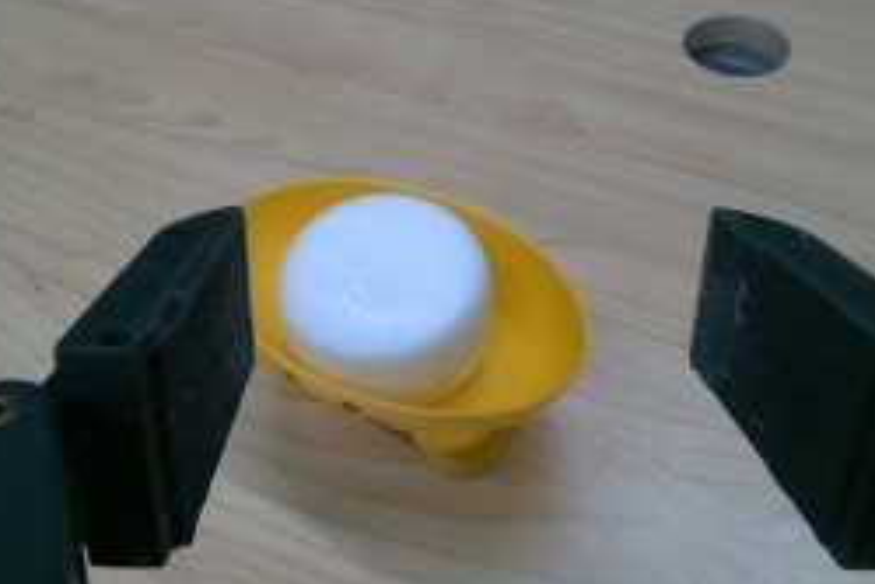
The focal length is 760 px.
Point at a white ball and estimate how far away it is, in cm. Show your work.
Position in the image: (383, 274)
Edge pixels: (281, 297), (491, 297)
Size in pixels = 491 − 281 = 210 px
Physical size ≈ 6.1 cm
Depth = focal length × physical size ÷ size in pixels = 760 × 6.1 ÷ 210 = 22.1 cm
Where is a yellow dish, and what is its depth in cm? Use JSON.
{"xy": [530, 365], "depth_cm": 22.7}
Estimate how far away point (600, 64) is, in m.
0.375
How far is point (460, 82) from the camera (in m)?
0.377
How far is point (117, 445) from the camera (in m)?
0.070
